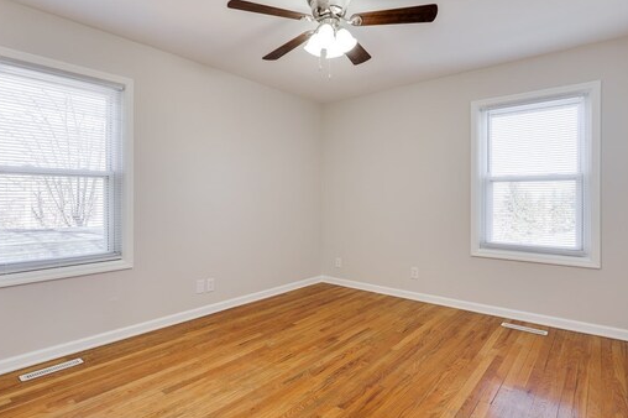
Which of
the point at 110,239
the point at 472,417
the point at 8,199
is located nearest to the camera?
the point at 472,417

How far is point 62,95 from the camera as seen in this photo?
2.68 meters

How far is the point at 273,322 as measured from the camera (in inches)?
138

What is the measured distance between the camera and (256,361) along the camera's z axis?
105 inches

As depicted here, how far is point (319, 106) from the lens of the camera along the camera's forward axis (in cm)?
516

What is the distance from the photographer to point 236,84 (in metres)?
3.96

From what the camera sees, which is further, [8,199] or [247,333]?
[247,333]

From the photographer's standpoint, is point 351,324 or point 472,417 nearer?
point 472,417

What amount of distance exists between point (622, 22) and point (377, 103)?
2382 mm

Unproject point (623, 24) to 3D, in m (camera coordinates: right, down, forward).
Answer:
(2.44, -1.47, 2.85)

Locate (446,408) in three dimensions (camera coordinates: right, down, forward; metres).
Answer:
(0.77, 1.17, 2.14)

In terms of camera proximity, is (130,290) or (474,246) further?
(474,246)

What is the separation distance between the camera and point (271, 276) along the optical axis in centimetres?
446

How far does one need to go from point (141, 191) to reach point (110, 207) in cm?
29

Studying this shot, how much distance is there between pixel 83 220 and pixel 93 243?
0.21 meters

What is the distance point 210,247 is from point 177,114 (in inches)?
55.7

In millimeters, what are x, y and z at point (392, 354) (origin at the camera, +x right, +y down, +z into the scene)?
(608, 1132, 2834)

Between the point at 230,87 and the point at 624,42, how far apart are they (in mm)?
3685

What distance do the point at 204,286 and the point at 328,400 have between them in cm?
198

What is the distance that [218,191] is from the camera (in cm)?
383

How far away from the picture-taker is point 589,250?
10.9 ft

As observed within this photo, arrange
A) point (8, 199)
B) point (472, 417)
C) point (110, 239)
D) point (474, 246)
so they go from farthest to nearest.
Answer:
1. point (474, 246)
2. point (110, 239)
3. point (8, 199)
4. point (472, 417)

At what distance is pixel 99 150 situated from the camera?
2917 mm
